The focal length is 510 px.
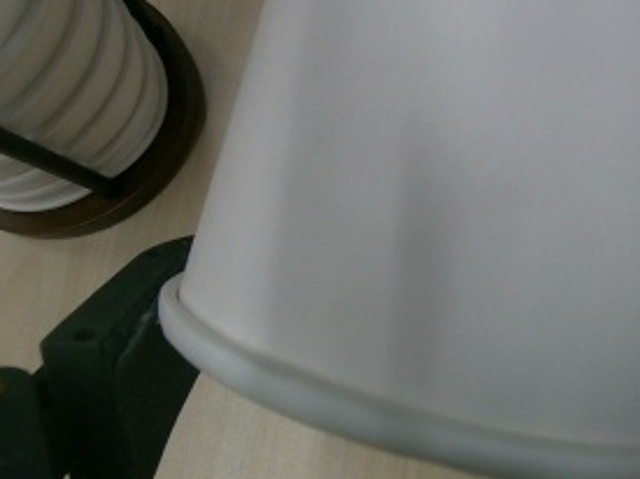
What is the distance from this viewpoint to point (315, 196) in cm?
5.7

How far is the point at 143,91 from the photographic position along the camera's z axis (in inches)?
7.14

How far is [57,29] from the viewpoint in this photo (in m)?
0.137

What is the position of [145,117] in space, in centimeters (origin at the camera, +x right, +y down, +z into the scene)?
(-6.2, -4.4, 18.5)

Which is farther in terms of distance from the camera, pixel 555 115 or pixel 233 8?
pixel 233 8

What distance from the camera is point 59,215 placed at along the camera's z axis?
0.192 metres

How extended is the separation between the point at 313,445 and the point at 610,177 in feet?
0.495

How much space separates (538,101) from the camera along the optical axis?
5.3 cm

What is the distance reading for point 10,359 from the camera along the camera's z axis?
0.193 meters

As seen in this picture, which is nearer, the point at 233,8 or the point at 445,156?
the point at 445,156

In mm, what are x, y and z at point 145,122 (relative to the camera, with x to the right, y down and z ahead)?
(-62, -42, 186)

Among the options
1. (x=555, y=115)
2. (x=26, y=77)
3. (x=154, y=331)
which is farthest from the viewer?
(x=26, y=77)

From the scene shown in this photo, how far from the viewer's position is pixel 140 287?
0.249 ft

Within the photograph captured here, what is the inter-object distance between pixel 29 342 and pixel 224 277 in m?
0.164

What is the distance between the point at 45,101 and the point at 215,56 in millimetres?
87

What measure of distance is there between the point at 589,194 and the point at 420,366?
2.6 cm

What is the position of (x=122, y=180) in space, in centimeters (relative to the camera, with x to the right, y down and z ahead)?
(-7.2, -2.2, 19.2)

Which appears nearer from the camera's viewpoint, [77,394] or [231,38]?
[77,394]

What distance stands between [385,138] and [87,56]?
12.9 centimetres

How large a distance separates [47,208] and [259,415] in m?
0.107

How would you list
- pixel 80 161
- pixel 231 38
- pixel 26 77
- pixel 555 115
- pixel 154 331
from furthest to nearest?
pixel 231 38, pixel 80 161, pixel 26 77, pixel 154 331, pixel 555 115

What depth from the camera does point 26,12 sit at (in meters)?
0.127

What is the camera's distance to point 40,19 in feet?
0.430
